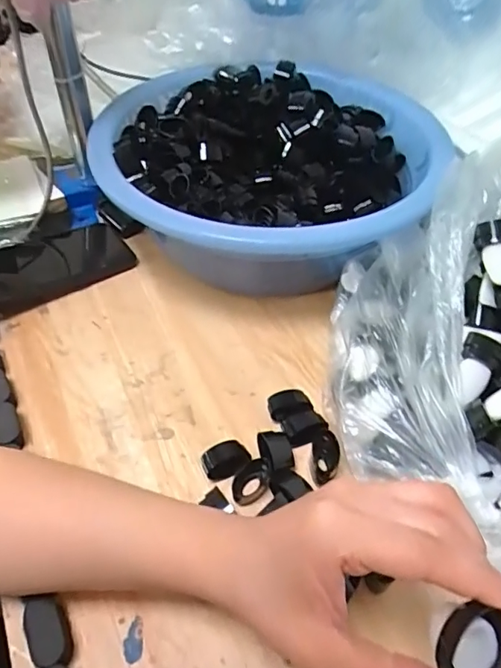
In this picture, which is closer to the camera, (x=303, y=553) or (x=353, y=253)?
(x=303, y=553)

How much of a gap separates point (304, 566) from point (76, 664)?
17.5 centimetres

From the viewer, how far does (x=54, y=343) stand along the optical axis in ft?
1.452

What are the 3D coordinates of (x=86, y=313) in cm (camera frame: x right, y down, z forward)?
(-15.8, -2.0, 48.1)

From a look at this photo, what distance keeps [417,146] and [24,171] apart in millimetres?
434

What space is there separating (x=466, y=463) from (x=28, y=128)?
0.677 meters

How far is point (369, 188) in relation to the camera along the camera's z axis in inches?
22.37

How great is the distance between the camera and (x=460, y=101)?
1.953 ft

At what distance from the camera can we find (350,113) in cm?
62.0

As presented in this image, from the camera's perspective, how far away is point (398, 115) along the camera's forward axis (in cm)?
56.3

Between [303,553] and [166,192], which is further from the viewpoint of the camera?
[166,192]

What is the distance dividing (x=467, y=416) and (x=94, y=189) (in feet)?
1.485

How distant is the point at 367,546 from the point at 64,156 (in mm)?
628

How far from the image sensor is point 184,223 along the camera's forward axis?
0.390 m

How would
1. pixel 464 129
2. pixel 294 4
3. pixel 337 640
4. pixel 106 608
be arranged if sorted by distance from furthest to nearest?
pixel 294 4, pixel 464 129, pixel 106 608, pixel 337 640

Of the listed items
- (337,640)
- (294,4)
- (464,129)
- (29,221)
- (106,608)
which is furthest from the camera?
(294,4)

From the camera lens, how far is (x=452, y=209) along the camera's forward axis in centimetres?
39.8

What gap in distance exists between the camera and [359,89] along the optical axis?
0.637 m

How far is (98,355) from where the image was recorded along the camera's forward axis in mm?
441

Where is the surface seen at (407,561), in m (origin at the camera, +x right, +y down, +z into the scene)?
(0.060, 0.087, 0.192)

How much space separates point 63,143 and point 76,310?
0.894 ft

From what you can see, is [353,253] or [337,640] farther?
[353,253]

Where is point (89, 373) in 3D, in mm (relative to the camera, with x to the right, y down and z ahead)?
(-136, 34, 421)
